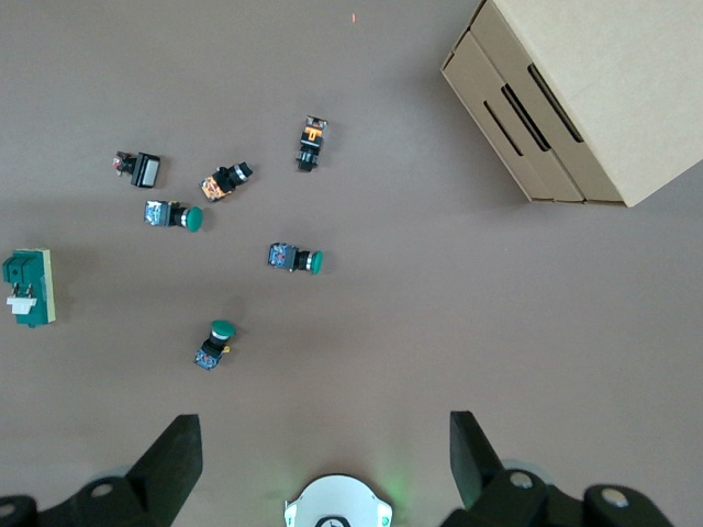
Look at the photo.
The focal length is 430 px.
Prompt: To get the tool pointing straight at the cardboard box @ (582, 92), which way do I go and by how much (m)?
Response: Right by 0.222 m / up by 0.191 m.

